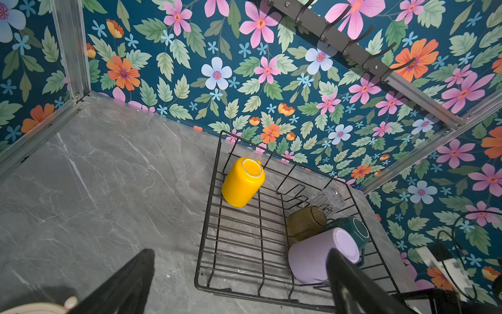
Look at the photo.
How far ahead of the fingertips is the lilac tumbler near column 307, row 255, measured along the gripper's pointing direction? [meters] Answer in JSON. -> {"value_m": 0.181}
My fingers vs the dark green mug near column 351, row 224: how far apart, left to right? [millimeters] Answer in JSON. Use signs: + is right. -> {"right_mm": 263}
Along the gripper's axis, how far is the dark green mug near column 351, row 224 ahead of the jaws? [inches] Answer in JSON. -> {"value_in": 9.4}
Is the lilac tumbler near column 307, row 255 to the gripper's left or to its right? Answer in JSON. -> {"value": "right"}
